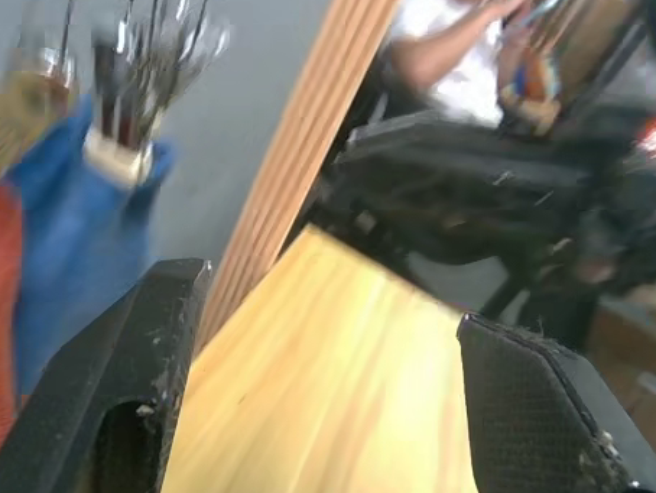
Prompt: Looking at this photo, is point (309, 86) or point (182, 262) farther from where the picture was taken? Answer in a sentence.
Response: Point (309, 86) is more distant.

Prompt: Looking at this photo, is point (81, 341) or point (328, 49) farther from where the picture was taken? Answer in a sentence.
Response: Point (328, 49) is more distant.

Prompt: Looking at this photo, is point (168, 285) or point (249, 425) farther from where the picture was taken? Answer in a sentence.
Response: Point (249, 425) is more distant.

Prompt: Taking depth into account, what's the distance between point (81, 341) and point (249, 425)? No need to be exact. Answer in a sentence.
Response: The distance is about 38 centimetres.

